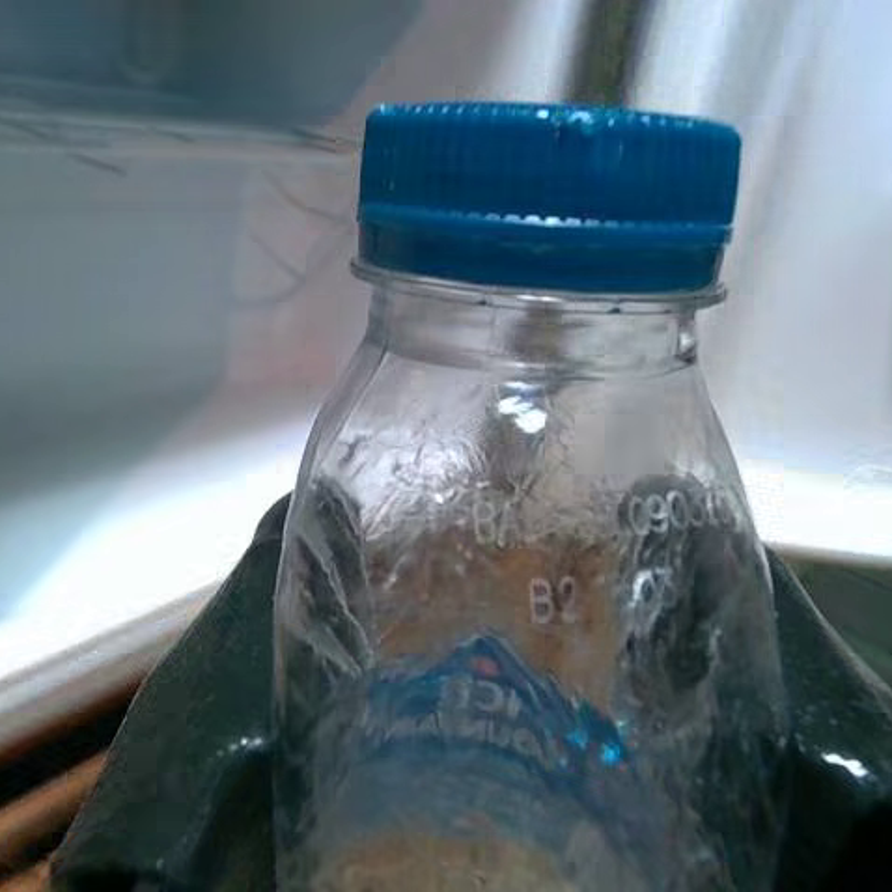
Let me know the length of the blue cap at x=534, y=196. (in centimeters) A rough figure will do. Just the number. 3
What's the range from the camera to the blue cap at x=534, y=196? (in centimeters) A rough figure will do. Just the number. 6
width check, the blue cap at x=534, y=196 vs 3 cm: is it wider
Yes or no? no
